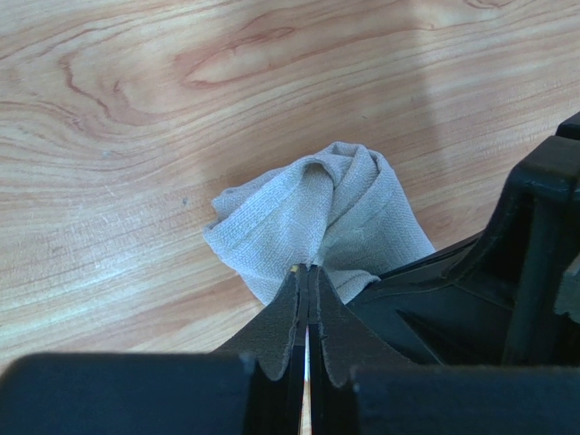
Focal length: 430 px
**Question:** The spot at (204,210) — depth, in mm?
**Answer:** 185 mm.

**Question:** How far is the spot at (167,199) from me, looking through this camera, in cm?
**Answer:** 18.1 cm.

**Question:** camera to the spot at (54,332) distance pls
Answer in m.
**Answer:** 0.183 m.

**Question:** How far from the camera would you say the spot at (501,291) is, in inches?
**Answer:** 4.2 in.

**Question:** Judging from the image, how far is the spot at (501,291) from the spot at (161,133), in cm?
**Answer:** 13.6 cm.

